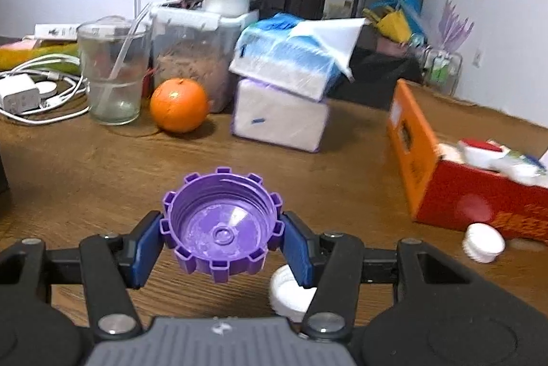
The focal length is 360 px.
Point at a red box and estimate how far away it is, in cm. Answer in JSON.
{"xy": [502, 210], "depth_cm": 25.9}
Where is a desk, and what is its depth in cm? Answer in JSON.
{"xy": [110, 167], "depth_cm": 32.6}
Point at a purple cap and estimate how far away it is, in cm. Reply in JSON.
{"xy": [223, 227], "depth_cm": 14.7}
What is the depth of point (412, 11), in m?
2.081
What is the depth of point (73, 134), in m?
0.369
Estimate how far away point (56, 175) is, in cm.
30.3
